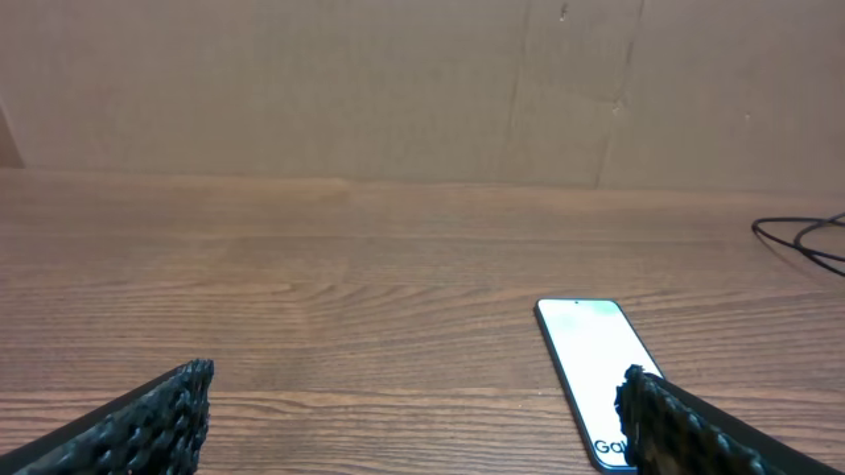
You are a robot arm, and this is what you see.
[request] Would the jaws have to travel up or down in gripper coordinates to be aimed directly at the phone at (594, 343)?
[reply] down
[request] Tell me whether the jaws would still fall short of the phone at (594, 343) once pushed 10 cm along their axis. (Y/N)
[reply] Y
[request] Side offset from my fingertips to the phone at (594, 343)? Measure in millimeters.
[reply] 136 mm to the right
